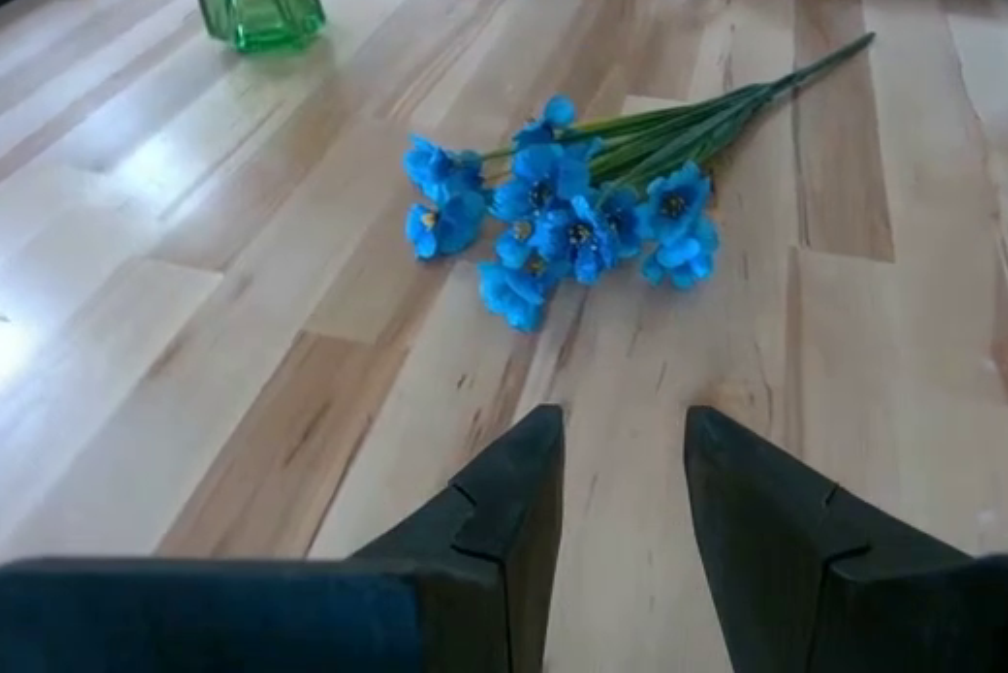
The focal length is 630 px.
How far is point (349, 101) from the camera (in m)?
0.33
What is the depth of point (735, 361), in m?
0.23
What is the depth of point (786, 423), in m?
0.21
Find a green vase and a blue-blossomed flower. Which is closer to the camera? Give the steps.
Green vase: pixel (262, 10), depth ≈ 33.9 cm
Blue-blossomed flower: pixel (679, 191), depth ≈ 23.8 cm
Depths: 23.8 < 33.9
Closer: blue-blossomed flower
